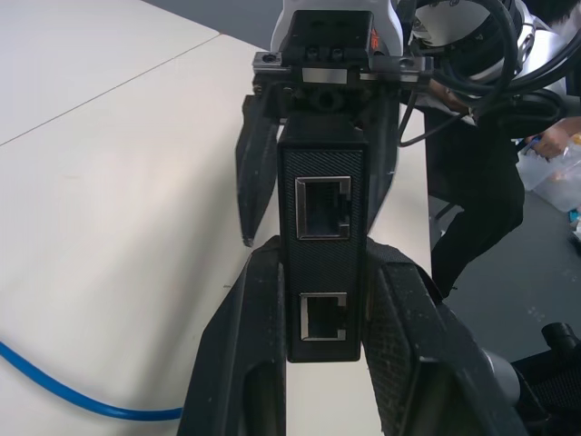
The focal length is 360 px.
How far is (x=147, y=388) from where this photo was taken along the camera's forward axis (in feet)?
0.618

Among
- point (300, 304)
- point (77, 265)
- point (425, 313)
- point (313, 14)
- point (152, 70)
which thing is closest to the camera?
point (425, 313)

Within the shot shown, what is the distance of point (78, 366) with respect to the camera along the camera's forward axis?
184 millimetres

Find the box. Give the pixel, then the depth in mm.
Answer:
(324, 246), 82 mm

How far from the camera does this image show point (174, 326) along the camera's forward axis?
0.716ft

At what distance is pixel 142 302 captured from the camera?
0.222 m

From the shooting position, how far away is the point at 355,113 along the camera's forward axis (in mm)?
142

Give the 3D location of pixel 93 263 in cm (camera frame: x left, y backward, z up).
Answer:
(12.7, -22.9, -2.9)

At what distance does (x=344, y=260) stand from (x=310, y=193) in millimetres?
17

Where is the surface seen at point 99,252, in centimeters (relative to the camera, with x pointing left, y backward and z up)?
(12.7, -23.6, -2.2)

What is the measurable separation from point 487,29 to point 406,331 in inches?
9.75

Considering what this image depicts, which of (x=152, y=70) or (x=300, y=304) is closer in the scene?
(x=300, y=304)

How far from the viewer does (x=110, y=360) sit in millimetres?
191

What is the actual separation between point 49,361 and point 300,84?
0.184m

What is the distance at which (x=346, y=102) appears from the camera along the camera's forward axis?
14.1cm

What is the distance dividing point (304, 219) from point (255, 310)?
0.083 feet

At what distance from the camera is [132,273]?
23.3 cm
